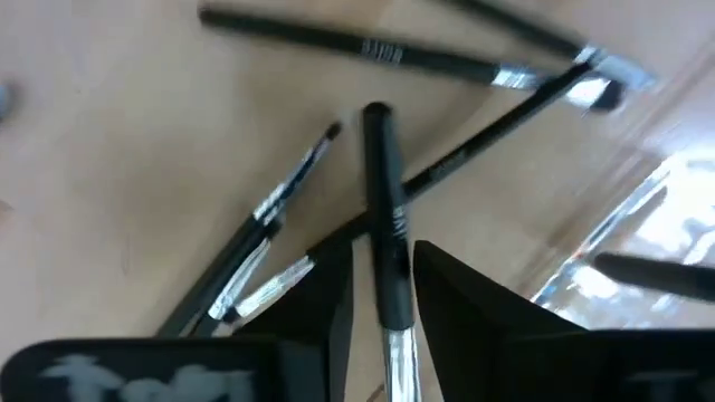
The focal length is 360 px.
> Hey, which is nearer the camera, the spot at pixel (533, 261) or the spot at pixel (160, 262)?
The spot at pixel (160, 262)
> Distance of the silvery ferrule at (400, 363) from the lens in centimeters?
10.9 centimetres
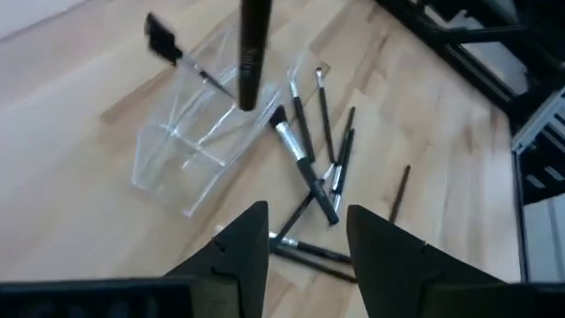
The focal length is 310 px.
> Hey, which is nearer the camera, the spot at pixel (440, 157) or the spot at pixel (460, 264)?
The spot at pixel (460, 264)
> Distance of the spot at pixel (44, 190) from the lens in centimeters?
20.7 centimetres
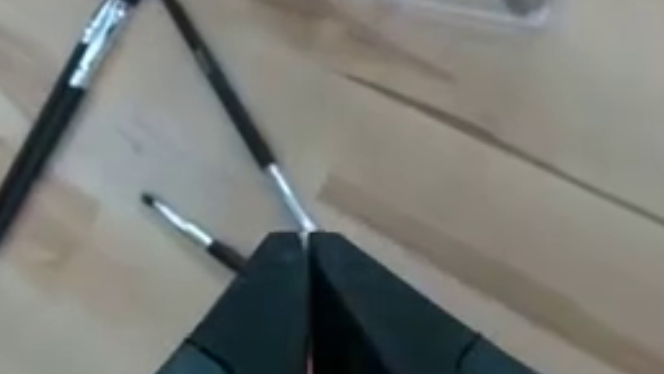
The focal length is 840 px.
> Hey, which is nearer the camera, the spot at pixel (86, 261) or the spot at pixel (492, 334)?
The spot at pixel (492, 334)
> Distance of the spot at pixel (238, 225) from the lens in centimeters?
30.7 centimetres
